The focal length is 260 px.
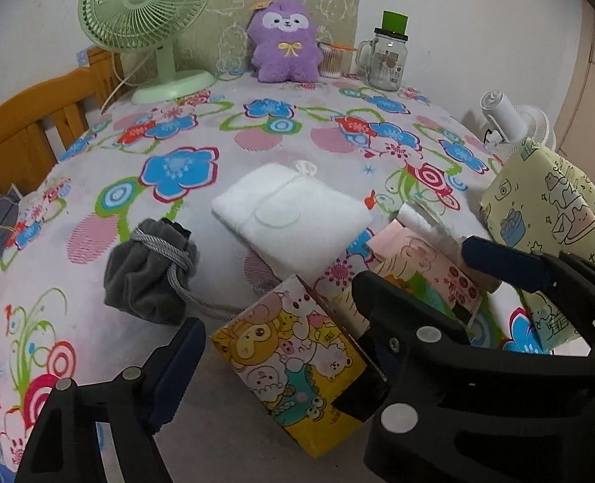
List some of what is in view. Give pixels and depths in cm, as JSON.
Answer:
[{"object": "desk", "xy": [218, 456], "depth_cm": 8.9}, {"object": "folded white cloth", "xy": [290, 214], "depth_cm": 15.7}, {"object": "grey drawstring pouch", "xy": [150, 274], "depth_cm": 11.9}, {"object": "yellow cartoon tissue pack", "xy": [298, 367], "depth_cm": 9.9}]

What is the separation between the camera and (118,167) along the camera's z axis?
228 mm

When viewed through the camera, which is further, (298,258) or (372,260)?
(372,260)

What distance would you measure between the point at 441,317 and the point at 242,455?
10.7 cm

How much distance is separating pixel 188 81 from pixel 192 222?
1.202 ft

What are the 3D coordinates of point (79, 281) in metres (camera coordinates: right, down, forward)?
(-0.158, 0.028, 0.139)

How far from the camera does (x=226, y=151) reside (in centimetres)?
24.8

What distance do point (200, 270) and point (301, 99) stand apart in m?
0.330

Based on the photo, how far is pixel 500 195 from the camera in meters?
0.181

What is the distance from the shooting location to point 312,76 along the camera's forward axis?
1.420ft

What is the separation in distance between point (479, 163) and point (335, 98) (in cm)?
25.1

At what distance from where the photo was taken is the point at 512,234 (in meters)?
0.170

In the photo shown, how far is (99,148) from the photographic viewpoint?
0.844ft

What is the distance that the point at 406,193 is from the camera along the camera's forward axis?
0.226 m

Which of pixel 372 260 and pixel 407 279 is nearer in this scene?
pixel 407 279

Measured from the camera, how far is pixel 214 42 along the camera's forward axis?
44.2cm

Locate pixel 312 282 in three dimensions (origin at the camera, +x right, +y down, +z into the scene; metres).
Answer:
(0.008, 0.023, 0.144)

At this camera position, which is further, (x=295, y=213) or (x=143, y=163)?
(x=143, y=163)
